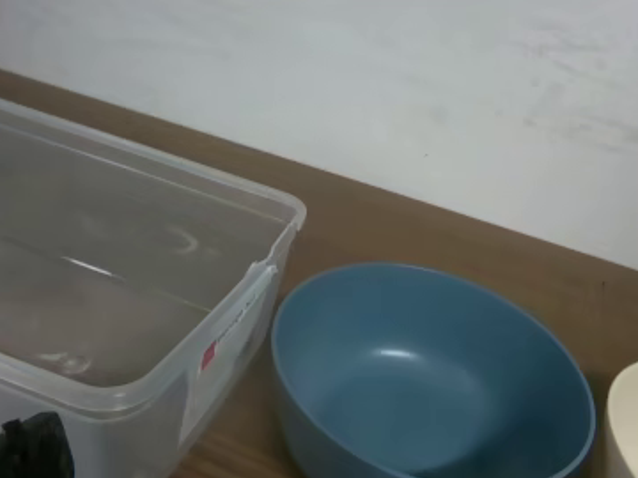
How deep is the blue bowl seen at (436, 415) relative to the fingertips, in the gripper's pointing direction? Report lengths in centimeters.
20.1 centimetres.
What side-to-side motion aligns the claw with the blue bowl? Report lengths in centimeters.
5.3 centimetres right.
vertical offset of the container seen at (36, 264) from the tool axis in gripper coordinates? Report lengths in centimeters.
11.2 centimetres down.
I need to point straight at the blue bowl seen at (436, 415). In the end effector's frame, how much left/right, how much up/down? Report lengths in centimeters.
5.3 centimetres right, 17.5 centimetres down.
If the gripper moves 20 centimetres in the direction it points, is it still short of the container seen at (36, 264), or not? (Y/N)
Y.
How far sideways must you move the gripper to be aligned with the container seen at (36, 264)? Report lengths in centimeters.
21.6 centimetres left.
